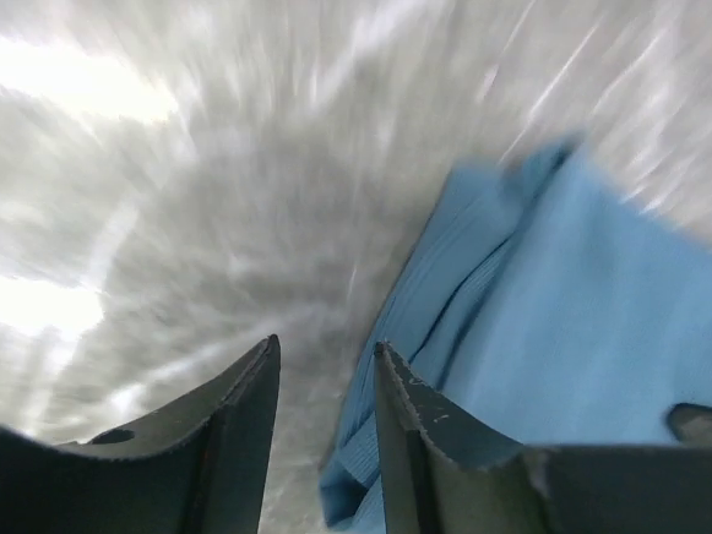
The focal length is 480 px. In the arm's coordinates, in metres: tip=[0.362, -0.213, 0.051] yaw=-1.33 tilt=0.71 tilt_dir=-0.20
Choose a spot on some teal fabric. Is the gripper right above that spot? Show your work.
Teal fabric: at (549, 306)
Where the gripper would land: (292, 312)
Offset right in the image ≈ 0.116 m
Offset up in the image ≈ -0.005 m
Image right, in the arm's axes = (cos(yaw), sin(yaw)) = (cos(-1.33), sin(-1.33)) = (0.238, -0.971)
Image up, in the arm's axes = (-sin(yaw), cos(yaw)) = (0.971, 0.238)
Move = offset right · image right + offset up · image up = 0.116 · (0.238, -0.971) + (-0.005) · (0.971, 0.238) = (0.023, -0.114) m
Target = tip + move = (0.362, -0.213) + (0.023, -0.114) = (0.385, -0.327) m
Distance to move = √(0.023² + (-0.114)²) = 0.116 m
Lined up (within 0.02 m)? 0.116 ≥ 0.02, so no
